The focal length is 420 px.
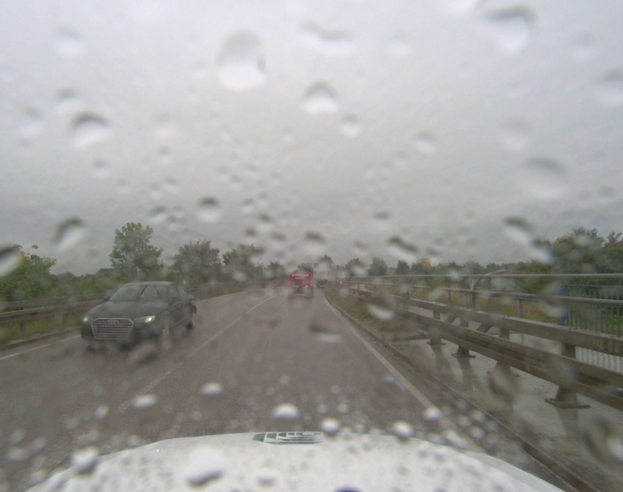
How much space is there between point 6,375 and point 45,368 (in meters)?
0.63

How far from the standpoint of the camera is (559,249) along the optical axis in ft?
154

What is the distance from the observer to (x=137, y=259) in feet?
88.4

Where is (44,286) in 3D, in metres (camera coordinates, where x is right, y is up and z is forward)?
(-10.98, -1.65, 16.15)

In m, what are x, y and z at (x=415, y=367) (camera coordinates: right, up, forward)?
(1.65, -1.96, 6.79)

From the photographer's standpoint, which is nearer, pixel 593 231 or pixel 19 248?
pixel 19 248

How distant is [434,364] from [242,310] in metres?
13.3

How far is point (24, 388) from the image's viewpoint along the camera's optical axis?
551 centimetres

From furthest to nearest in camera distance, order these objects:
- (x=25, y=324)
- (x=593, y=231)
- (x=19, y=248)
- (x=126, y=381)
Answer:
(x=593, y=231), (x=19, y=248), (x=25, y=324), (x=126, y=381)

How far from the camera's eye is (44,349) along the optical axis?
338 inches

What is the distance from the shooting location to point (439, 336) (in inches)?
298

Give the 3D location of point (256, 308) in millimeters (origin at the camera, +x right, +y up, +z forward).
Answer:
(-2805, -3069, 20125)

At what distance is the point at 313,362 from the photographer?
24.3 feet

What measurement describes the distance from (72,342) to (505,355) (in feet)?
30.2

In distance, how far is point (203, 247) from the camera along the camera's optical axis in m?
40.8

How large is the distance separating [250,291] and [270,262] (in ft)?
107

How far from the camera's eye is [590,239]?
4521 centimetres

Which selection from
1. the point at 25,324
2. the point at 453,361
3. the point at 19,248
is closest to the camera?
the point at 453,361

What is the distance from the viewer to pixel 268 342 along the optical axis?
9.86 meters

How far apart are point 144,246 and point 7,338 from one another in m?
20.5

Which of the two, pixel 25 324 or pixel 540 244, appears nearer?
pixel 25 324

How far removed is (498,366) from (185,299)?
7485mm

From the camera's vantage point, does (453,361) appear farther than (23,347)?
No
